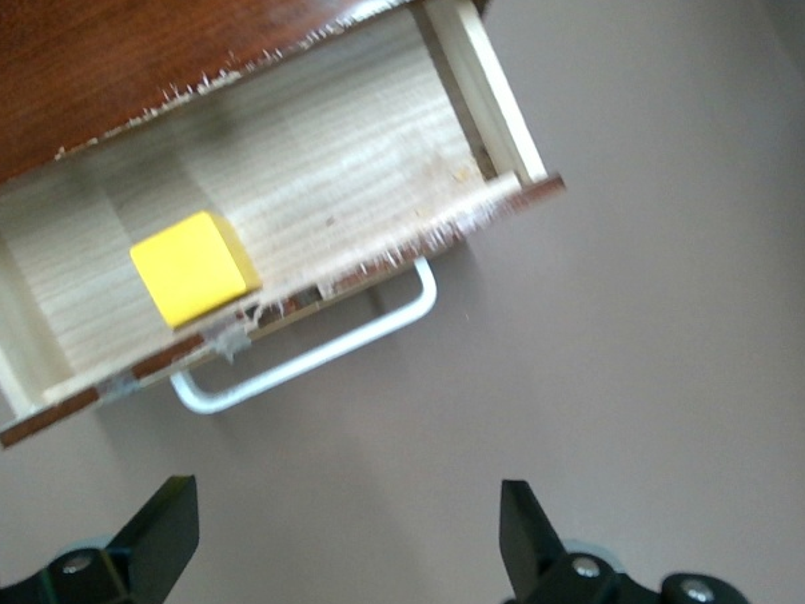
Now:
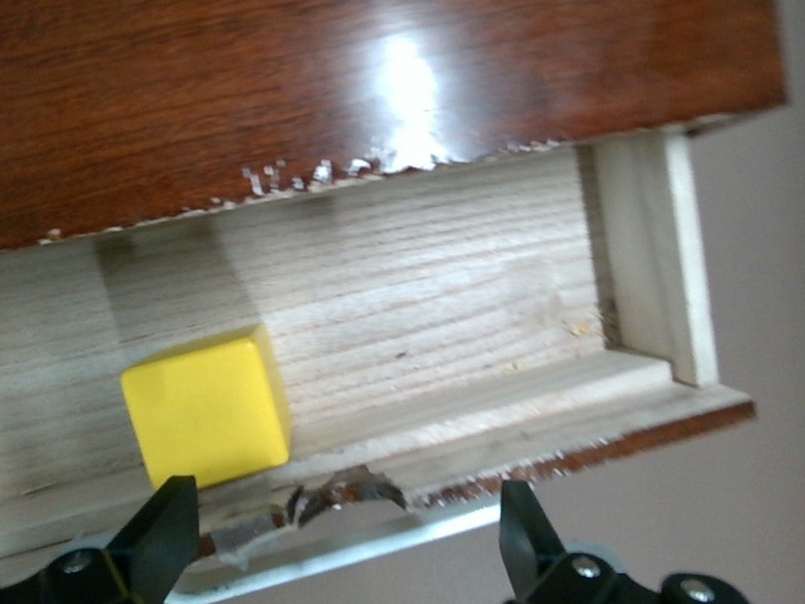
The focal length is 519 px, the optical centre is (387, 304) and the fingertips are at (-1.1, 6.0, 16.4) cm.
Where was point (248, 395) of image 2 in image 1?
[210, 248]
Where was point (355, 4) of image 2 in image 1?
out of view
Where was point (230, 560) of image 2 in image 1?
[215, 347]
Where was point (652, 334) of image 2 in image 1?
[502, 156]
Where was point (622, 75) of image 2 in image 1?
out of view
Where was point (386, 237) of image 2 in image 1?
[298, 140]
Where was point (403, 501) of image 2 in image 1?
[319, 293]
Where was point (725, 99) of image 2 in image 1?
out of view
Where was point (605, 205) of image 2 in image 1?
[456, 76]
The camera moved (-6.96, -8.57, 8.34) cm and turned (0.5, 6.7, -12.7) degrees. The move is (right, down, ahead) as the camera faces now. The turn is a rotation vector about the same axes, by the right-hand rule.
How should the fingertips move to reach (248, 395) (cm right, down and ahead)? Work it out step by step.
In image 1: (210, 248)
Lens distortion: small
Corrected for the turn = (210, 248) rotated by (-0.5, -6.7, 12.7) degrees = (157, 204)
Disparity in y = 204 - 395 = -191 px
Pixels from centre = 204 - 304 = -100 px
Depth = (focal length * move down - pixels from centre * move ahead) / disparity = (519 * (-8.57) - (-100) * 8.34) / (-191) = (-4447.83 - (-834)) / (-191) = -3613.83 / (-191) = 18.9 cm
Right of the camera = (x - centre x) * depth / focal length = (248 - 387) * 18.9 / 519 = -5.1 cm
Down from the camera = (y - centre y) * depth / focal length = (395 - 304) * 18.9 / 519 = 3.3 cm
From the fingertips = (right, down, depth) - fingertips = (-5.1, 3.3, 18.9) - (-1.1, 6.0, 16.4) = (-4.0, -2.7, 2.5) cm
Would the fingertips close on that exact spot? no
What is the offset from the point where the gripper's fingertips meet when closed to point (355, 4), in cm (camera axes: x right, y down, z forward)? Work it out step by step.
In image 1: out of view, so can't triangulate
Depth ≈ 14.7 cm
Right of the camera = (x - centre x) * depth / focal length = (355 - 387) * 14.7 / 519 = -0.9 cm
Down from the camera = (y - centre y) * depth / focal length = (4 - 304) * 14.7 / 519 = -8.5 cm
From the fingertips = (right, down, depth) - fingertips = (-0.9, -8.5, 14.7) - (-1.1, 6.0, 16.4) = (0.2, -14.5, -1.7) cm
Would the fingertips close on that exact spot? no
